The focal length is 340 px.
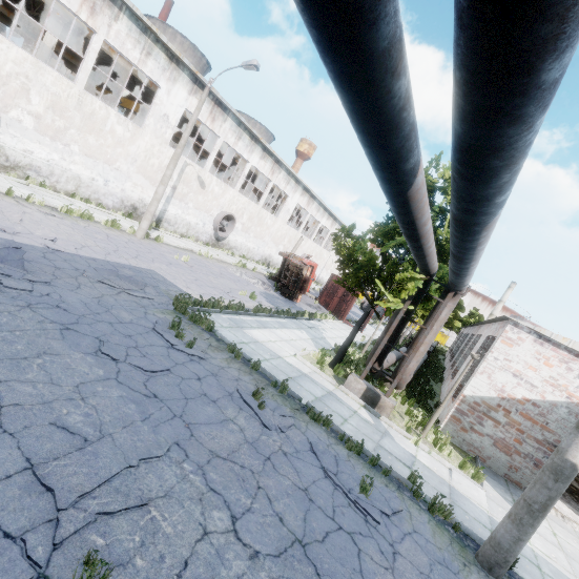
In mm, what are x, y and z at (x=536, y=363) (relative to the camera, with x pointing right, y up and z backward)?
(8568, -2561, -11958)

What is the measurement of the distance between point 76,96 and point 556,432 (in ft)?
81.3

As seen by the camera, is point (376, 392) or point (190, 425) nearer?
point (190, 425)

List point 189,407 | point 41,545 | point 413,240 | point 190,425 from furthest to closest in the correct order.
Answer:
1. point 413,240
2. point 189,407
3. point 190,425
4. point 41,545

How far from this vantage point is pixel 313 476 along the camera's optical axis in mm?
6262

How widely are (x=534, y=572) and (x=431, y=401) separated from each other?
34.1ft

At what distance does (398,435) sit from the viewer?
415 inches

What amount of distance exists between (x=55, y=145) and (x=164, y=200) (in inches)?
295

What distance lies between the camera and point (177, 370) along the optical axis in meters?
7.26

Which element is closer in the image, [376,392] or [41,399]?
[41,399]

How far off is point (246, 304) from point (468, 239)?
12622 millimetres

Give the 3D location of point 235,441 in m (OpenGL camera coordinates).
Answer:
(-0.98, -2.75, -6.01)

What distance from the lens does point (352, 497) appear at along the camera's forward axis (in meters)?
6.27

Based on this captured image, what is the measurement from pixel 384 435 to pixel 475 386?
16.3 ft

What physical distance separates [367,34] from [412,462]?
31.8ft

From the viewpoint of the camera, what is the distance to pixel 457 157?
2.86 m

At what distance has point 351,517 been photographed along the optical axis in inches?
226

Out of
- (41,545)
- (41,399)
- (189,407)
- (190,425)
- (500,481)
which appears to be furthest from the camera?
(500,481)

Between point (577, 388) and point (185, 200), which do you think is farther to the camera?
point (185, 200)

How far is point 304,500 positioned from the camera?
18.1 feet

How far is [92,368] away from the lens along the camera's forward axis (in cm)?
584

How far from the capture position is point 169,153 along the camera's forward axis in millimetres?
22147

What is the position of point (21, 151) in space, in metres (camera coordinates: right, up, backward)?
(-12.87, 6.60, -15.80)
